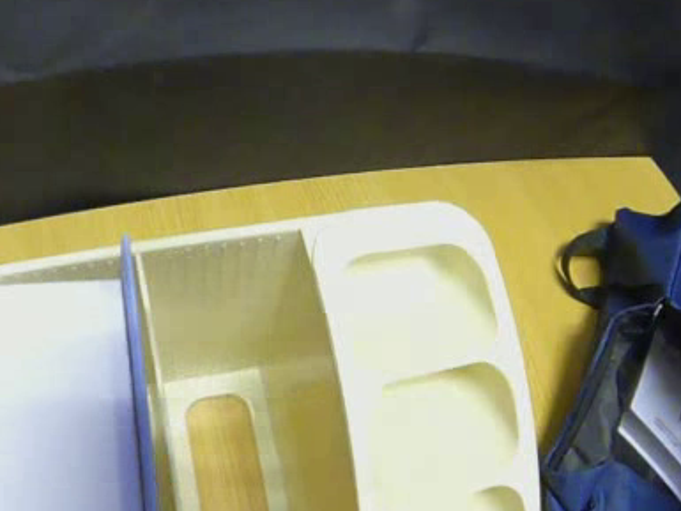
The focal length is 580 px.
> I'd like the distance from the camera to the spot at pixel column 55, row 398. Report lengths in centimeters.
roughly 10.2 cm
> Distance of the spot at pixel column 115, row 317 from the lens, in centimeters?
roughly 12.1 cm
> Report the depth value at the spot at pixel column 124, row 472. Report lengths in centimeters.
roughly 9.7 cm
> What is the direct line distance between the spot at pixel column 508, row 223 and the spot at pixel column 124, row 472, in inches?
roughly 21.6 in
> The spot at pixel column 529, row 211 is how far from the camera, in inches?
roughly 23.8 in
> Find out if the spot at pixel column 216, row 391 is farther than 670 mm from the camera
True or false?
false
